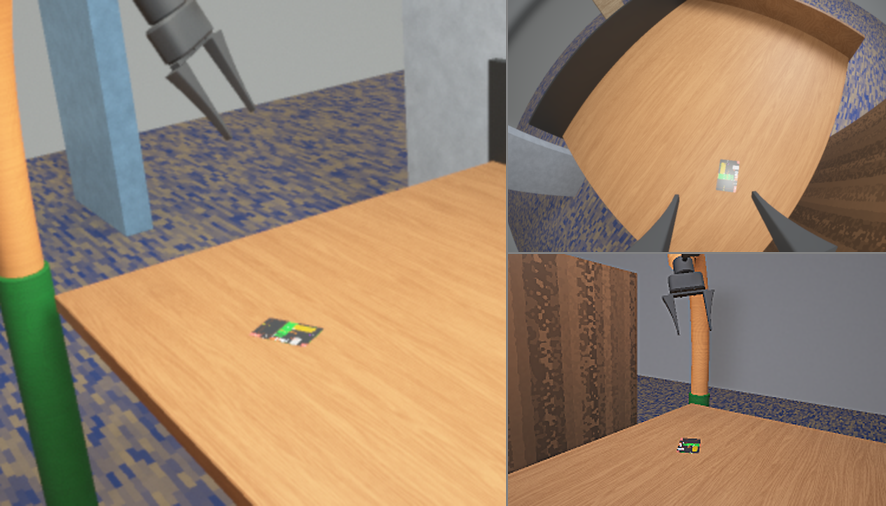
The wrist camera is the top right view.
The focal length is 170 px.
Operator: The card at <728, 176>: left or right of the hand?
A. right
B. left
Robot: A
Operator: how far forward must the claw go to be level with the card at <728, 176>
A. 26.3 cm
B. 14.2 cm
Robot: A
